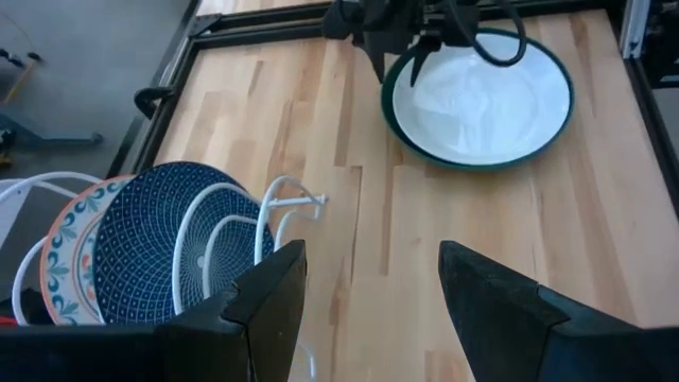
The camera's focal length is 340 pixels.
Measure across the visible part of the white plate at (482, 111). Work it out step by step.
Real size ≈ 22.2 cm
Opposite edges: (394, 110), (571, 99)
Size in pixels = √((571 - 394)² + (110 - 99)²) = 177 px
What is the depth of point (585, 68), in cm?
49.1
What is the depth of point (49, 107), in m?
2.085
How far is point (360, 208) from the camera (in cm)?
45.9
